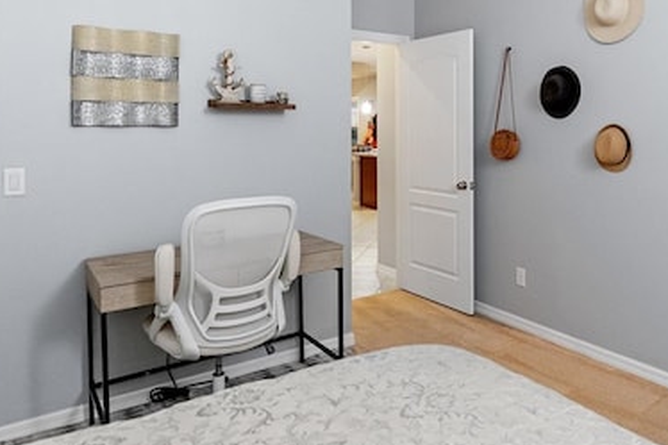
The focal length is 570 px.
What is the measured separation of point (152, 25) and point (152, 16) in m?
0.04

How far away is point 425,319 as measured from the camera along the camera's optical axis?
4.02m

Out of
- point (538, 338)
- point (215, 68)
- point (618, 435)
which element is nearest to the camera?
point (618, 435)

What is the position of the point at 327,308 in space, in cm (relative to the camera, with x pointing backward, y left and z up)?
(-352, 2, -51)

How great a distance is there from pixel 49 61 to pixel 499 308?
301 cm

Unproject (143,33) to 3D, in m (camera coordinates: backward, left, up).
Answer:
(-2.77, 0.89, 0.91)

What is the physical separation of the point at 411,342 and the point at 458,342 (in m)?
0.29

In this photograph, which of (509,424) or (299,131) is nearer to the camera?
(509,424)

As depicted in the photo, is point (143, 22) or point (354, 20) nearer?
point (143, 22)

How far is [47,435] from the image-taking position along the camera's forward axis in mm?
2767

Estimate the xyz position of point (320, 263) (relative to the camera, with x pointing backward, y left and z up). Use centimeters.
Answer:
(-287, 5, -20)

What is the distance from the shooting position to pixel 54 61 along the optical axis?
2627 millimetres

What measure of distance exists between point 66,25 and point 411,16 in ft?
8.50

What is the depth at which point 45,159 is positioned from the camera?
2.66m

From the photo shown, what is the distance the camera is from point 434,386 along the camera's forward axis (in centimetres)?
152

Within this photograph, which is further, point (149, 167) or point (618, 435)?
point (149, 167)

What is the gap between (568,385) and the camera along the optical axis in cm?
291

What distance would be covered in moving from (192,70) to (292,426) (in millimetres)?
2080

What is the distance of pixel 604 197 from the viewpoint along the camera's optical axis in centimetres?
302

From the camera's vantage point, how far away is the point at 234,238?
2.36 metres

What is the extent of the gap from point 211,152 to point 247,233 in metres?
0.82

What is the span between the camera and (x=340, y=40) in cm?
330

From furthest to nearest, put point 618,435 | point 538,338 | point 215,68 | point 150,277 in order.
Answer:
1. point 538,338
2. point 215,68
3. point 150,277
4. point 618,435
